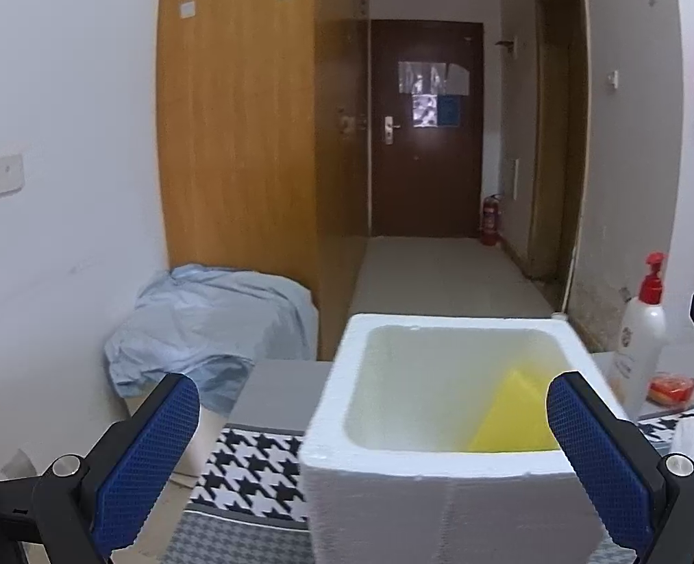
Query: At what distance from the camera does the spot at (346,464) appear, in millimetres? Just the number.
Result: 188
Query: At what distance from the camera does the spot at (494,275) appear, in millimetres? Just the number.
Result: 2938
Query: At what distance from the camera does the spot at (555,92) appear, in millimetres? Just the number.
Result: 2327
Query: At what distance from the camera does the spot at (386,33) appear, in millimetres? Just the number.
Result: 3305
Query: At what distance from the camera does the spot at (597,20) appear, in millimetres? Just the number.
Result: 1481
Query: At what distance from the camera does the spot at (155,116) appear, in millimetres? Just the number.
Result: 1316
